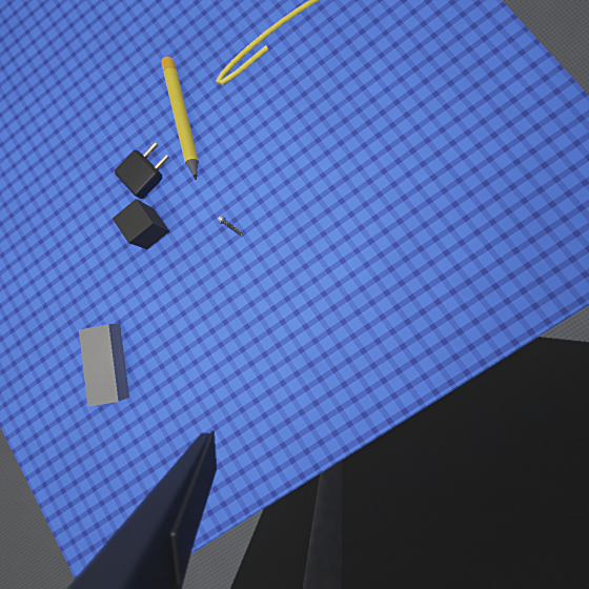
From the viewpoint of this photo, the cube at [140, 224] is 31 cm away.
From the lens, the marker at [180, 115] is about 33 cm away.
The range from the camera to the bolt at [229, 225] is 32 cm.
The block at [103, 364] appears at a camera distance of 32 cm.
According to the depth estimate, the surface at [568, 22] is 89 cm from the camera.
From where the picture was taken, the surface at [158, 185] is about 34 cm away.
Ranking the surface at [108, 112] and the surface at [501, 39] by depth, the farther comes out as the surface at [108, 112].
